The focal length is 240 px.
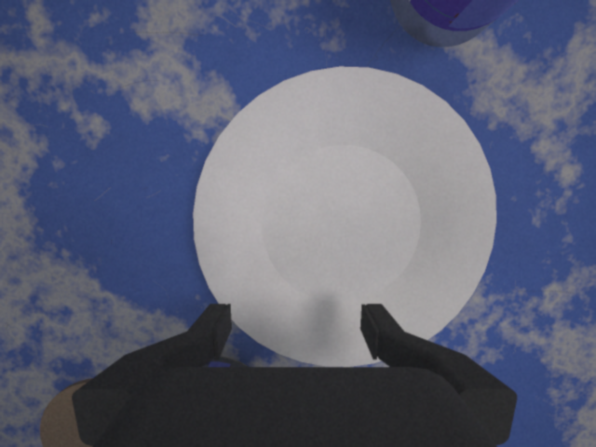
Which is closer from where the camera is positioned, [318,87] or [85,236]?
[318,87]

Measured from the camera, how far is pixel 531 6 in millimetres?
143

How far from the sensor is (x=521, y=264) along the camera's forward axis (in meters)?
0.166

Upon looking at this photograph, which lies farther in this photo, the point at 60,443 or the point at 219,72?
the point at 60,443

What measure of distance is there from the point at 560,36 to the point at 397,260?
166mm

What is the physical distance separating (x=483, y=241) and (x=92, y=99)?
0.257 meters

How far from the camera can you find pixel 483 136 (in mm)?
153

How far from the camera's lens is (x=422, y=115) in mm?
138

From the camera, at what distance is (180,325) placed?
0.561 feet

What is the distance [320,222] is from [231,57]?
115 millimetres

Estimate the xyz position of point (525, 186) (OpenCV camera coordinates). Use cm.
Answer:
(15.0, -2.4, 15.8)

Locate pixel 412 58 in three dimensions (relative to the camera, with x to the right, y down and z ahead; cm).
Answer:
(7.0, -10.1, 14.7)

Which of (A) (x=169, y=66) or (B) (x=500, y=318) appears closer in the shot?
(A) (x=169, y=66)

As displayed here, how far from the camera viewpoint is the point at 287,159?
0.490 ft

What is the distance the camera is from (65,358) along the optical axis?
174 millimetres

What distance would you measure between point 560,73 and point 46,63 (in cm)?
31.4

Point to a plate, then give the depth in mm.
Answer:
(344, 212), 156 mm

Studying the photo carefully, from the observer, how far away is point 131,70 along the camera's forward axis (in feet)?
0.481
